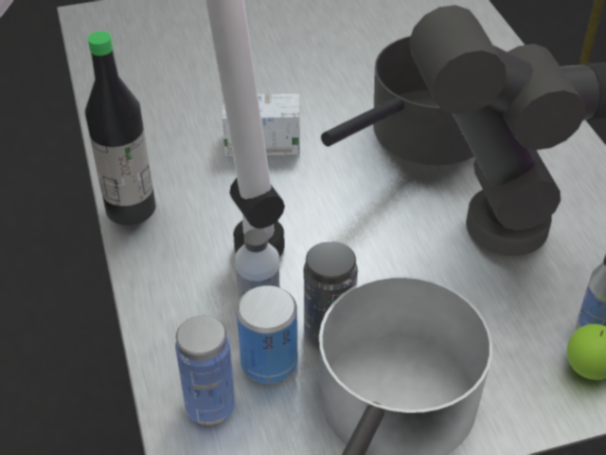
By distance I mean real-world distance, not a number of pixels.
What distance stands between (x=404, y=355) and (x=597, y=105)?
39.9cm

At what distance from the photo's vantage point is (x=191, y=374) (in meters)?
1.075

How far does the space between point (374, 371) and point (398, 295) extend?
0.337 ft

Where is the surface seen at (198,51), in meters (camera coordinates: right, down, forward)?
(-0.190, -0.319, 1.712)

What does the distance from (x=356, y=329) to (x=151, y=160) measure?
486 mm

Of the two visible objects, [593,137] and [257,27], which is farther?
[257,27]

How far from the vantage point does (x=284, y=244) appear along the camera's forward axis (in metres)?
1.348

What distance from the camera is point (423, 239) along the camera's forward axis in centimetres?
137.2

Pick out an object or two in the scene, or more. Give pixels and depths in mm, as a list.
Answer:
- pot [402,367]: 1205 mm

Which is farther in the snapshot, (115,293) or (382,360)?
(115,293)

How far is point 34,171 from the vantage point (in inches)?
107.75

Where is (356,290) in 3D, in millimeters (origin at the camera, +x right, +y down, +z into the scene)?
(66, 77, 1157)

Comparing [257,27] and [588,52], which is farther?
[588,52]

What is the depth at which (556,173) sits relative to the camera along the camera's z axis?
1.472 metres

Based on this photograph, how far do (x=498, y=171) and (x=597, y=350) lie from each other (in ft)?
0.875

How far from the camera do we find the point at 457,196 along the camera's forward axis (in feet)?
4.711

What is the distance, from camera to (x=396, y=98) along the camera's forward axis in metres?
1.422

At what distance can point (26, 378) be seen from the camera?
87.22 inches
